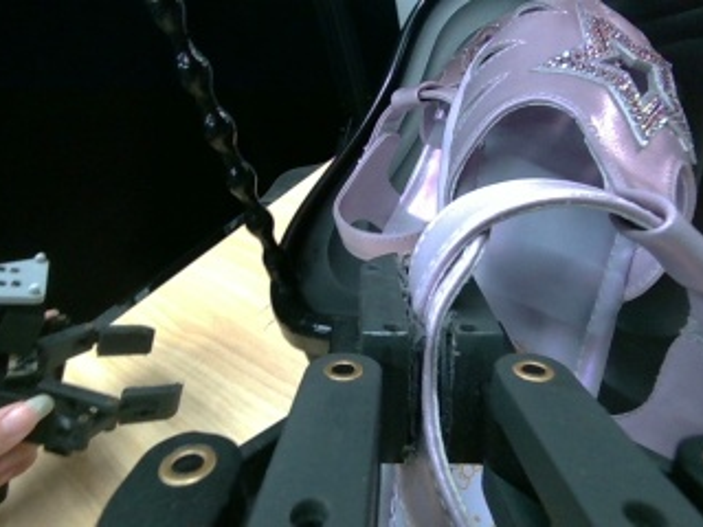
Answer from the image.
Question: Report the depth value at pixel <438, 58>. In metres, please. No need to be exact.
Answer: ~0.31 m

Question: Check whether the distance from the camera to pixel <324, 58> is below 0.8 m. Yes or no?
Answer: no

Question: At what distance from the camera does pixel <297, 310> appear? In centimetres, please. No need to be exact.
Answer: ~27 cm

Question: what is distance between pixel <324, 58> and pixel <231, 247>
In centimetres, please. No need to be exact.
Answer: ~108 cm

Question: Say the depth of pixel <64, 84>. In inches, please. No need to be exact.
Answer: ~29 in

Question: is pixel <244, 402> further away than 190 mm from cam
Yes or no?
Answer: yes

